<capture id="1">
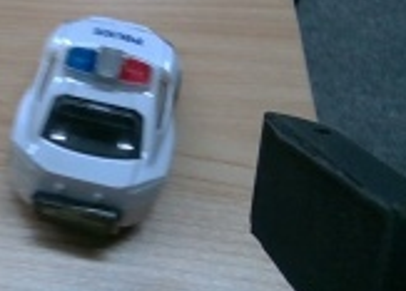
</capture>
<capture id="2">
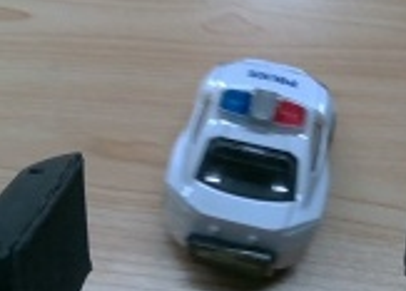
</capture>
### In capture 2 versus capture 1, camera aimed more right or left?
left

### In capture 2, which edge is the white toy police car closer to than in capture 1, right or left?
right

